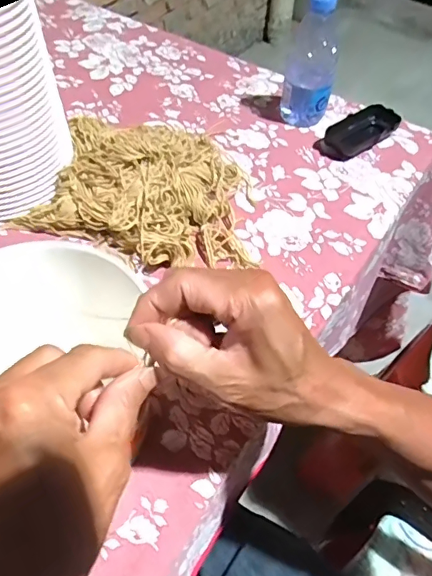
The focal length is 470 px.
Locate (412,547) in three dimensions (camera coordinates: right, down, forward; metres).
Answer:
(0.247, 0.326, 0.595)

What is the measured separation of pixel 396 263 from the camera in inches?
31.34

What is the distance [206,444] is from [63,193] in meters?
0.31

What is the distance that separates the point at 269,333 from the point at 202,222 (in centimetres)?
28.6

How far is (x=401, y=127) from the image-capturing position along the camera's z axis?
65.3cm

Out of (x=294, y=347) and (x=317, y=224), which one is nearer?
(x=294, y=347)

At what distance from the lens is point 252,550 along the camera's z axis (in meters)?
0.55

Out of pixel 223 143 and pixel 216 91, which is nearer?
pixel 223 143

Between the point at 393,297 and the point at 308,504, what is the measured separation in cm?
54.6

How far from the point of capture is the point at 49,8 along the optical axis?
85.0 cm

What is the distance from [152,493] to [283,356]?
0.19 meters

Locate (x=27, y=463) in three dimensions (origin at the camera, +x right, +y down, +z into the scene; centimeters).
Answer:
(-7.5, 7.0, 18.8)

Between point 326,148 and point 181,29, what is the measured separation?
154.2cm

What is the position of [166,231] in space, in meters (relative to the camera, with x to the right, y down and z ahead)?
(-0.053, -0.060, 0.501)

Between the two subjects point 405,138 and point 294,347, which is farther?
point 405,138

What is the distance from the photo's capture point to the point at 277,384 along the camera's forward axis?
0.852 feet

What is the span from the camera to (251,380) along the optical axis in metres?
0.26

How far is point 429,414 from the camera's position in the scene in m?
0.32

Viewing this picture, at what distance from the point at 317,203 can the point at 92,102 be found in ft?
1.20

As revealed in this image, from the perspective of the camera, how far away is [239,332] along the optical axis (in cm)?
25.6

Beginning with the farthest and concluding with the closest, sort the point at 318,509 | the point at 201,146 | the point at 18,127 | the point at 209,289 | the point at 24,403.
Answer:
the point at 318,509 > the point at 201,146 > the point at 18,127 > the point at 209,289 > the point at 24,403

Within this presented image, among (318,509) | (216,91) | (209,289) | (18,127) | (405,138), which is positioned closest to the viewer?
(209,289)

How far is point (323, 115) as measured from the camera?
678mm
